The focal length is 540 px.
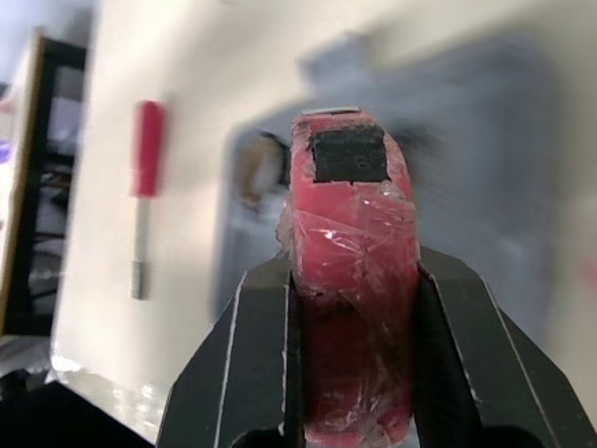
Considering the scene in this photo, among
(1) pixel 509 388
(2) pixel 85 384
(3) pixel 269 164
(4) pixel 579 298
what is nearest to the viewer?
(1) pixel 509 388

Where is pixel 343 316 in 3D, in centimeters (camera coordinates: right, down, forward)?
(0.6, 1.3, 7.5)

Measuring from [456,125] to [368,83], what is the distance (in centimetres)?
5.4

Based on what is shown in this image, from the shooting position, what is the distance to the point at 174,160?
434mm

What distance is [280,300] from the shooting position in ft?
0.243

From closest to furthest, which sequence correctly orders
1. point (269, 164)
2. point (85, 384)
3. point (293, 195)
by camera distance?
point (293, 195) < point (269, 164) < point (85, 384)

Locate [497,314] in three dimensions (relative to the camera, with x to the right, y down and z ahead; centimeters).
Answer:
(2.6, 1.2, 7.0)

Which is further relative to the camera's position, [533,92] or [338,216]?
[533,92]

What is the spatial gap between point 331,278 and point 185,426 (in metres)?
0.027

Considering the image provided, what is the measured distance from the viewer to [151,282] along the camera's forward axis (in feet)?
1.425

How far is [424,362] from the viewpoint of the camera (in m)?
0.074

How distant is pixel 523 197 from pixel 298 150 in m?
0.098

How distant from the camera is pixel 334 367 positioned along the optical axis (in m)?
0.076

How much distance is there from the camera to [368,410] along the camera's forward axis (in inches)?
3.06

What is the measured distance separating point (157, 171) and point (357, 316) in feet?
1.327

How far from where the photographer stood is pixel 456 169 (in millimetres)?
180

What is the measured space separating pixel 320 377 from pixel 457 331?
21mm

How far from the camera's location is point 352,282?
0.074 m

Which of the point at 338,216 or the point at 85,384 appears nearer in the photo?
the point at 338,216

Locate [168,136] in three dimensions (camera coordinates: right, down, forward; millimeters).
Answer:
(-109, -72, 454)

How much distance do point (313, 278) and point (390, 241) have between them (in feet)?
0.039

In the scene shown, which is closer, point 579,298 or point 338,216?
point 338,216

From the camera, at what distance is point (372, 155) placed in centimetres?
8.4
